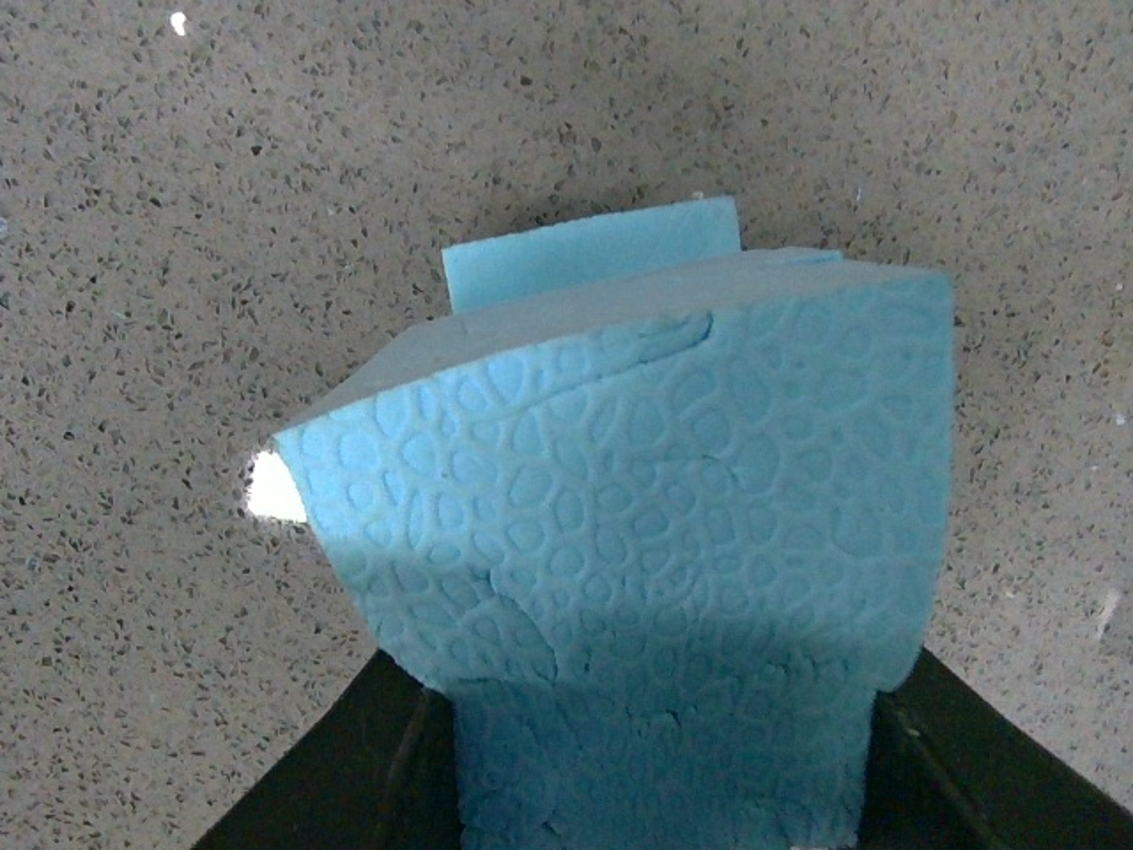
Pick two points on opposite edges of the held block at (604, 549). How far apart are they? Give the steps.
True size ≈ 5.9 cm
Edge pixels: (327, 552), (943, 547)
Size in the image = √((943 - 327)² + (552 - 547)²) = 616 px
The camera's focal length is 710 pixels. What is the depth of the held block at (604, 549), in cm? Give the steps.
Distance from the camera = focal length × true size / size in the image = 710 × 5.9 / 616 = 6.8 cm
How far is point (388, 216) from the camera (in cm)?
18.4
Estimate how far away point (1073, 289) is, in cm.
21.0
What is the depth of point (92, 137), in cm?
17.3
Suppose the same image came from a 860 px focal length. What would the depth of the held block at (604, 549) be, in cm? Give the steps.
Distance from the camera = focal length × true size / size in the image = 860 × 5.9 / 616 = 8.2 cm
